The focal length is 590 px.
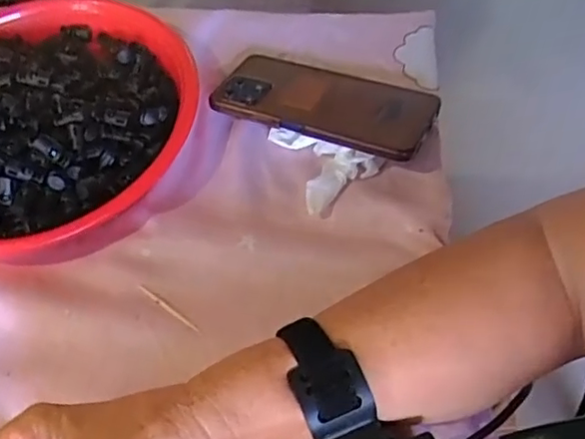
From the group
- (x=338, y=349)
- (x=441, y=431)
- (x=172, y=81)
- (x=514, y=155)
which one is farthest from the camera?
(x=514, y=155)

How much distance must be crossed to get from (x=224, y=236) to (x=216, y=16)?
23.4 cm

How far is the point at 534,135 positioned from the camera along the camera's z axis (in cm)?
185.6

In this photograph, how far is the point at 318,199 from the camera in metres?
0.412

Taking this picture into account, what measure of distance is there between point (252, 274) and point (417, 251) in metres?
0.109

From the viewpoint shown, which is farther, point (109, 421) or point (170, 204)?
point (170, 204)

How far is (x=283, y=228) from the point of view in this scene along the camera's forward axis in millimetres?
407

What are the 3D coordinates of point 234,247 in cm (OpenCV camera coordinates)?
(-4.0, 1.9, 39.7)

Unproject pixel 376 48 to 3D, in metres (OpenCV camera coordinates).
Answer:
(0.070, -0.143, 0.513)

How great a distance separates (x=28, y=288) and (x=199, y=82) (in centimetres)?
21.0

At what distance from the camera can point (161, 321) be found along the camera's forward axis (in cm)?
37.4

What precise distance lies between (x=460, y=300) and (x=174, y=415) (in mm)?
154

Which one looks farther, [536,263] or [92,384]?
[92,384]

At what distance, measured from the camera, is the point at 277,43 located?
1.723ft

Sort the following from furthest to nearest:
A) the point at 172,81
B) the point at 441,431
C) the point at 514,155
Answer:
the point at 514,155 > the point at 172,81 > the point at 441,431

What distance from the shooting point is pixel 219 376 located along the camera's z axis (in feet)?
0.941

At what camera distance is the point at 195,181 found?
0.436 metres

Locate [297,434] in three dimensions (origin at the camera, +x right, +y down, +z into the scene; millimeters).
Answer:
(3, 110, 296)

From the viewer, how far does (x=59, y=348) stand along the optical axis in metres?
0.363

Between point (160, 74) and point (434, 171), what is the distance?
0.230m

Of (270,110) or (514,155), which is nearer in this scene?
(270,110)

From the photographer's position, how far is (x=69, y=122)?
0.424m

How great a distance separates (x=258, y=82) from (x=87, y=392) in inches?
10.39
